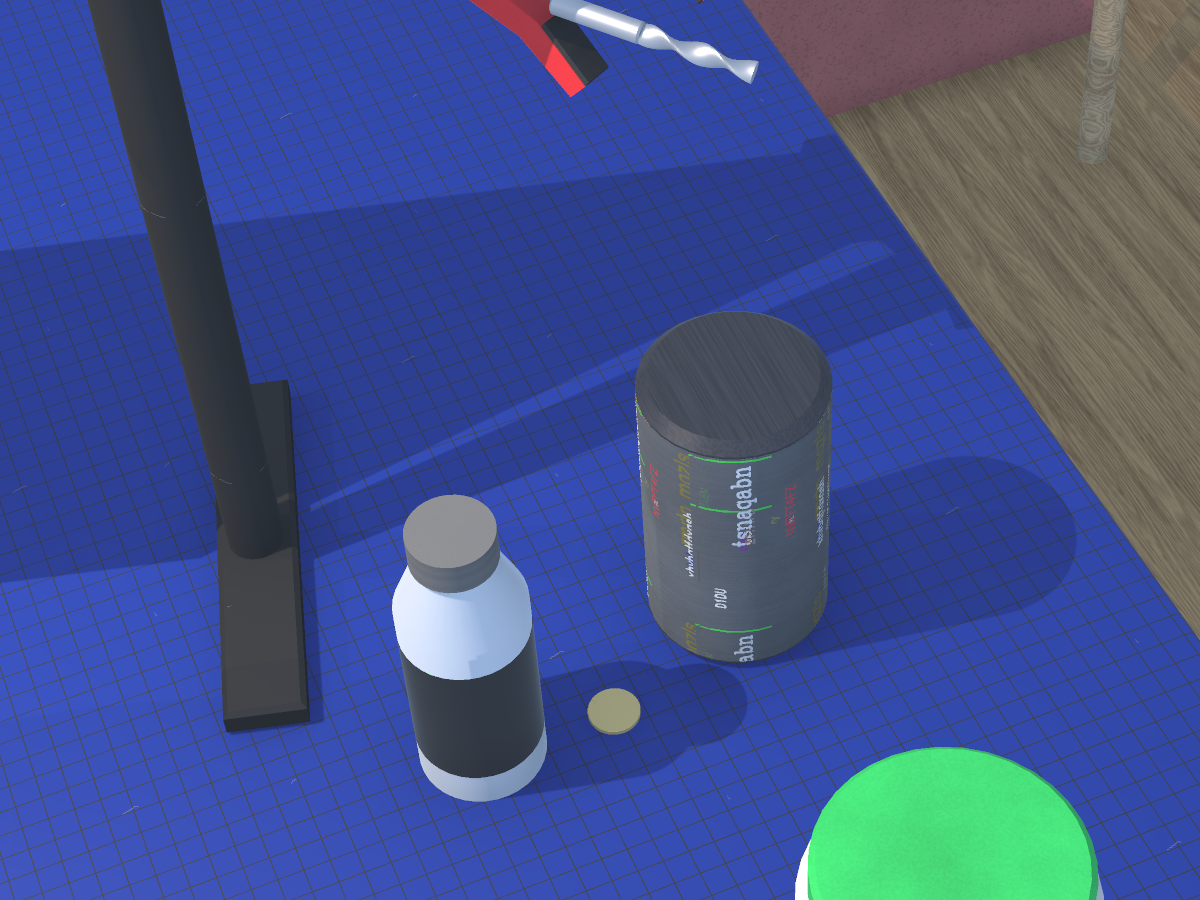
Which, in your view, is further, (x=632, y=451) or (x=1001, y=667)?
(x=632, y=451)

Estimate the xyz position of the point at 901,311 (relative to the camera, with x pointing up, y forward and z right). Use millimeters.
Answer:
(56, 1037, 122)

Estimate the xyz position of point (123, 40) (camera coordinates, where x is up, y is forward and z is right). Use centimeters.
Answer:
(12.2, 76.6, -14.2)

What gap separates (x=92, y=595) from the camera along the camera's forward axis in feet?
3.163

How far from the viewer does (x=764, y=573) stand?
88.6 centimetres

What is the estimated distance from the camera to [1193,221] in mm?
2277

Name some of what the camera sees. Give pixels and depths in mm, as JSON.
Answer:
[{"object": "coin", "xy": [614, 711], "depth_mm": 915}]

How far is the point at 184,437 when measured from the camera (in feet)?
3.324

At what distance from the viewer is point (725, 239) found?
1.069m

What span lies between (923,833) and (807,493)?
175 mm

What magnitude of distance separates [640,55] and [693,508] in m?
0.346

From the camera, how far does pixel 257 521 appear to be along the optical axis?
0.941 meters

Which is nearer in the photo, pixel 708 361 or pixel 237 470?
pixel 708 361

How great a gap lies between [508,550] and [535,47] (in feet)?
0.689

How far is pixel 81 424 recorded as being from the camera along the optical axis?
1.021 m

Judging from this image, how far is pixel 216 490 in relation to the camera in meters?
0.932

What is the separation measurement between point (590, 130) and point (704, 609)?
29.2 cm

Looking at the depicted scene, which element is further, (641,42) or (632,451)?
(632,451)
